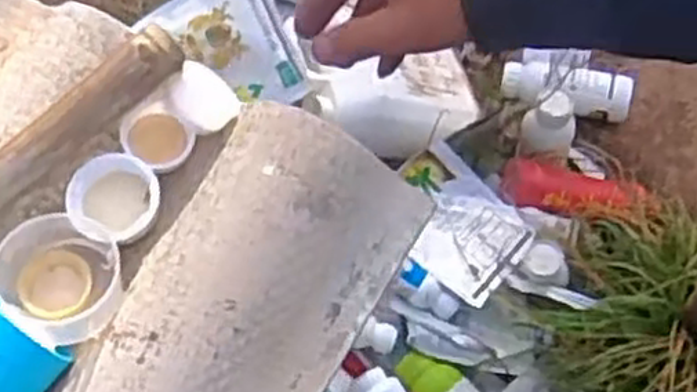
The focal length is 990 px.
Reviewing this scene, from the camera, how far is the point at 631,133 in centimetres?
139.6

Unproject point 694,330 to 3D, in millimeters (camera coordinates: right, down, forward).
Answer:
(397, 154, 1136)

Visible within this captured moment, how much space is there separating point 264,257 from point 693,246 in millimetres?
850

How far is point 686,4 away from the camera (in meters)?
0.449

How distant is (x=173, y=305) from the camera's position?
44.8 cm

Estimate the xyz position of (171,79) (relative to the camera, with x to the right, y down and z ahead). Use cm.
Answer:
(-8.7, -5.7, 48.9)

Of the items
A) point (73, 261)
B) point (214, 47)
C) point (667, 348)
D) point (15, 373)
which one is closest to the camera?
point (15, 373)

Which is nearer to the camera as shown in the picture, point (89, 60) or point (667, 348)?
point (89, 60)

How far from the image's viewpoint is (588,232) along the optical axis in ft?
4.172

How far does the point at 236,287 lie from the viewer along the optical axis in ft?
1.482

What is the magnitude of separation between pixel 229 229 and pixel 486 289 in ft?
2.500

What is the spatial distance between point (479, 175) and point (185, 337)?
88.5 cm

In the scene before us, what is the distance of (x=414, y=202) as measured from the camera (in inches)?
19.14

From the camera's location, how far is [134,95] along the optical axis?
19.04 inches

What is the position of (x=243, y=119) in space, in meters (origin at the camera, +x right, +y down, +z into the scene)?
(-0.052, -0.038, 0.493)

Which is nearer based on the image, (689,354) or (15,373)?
(15,373)

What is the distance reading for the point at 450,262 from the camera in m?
1.188

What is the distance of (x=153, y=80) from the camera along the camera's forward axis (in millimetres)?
484

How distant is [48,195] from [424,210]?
0.186 meters

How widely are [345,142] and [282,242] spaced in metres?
0.057

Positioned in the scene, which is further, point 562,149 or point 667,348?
point 562,149

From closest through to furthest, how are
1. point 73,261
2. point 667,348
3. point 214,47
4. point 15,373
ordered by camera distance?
1. point 15,373
2. point 73,261
3. point 667,348
4. point 214,47

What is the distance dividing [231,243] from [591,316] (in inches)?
30.91
